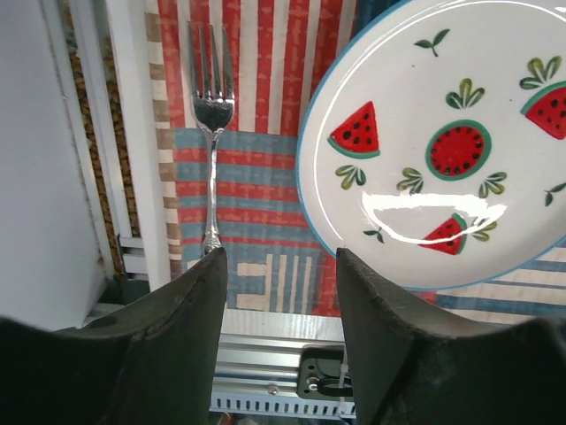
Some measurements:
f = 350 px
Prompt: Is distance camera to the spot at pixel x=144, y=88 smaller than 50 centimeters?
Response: yep

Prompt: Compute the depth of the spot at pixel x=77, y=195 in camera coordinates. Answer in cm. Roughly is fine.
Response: About 30 centimeters from the camera.

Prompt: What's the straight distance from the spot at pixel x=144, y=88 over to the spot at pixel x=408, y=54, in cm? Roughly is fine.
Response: About 16 centimeters apart.

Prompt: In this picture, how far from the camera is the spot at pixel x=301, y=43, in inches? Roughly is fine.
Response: That's 8 inches.

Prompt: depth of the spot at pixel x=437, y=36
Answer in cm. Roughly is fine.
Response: Close to 19 centimeters.

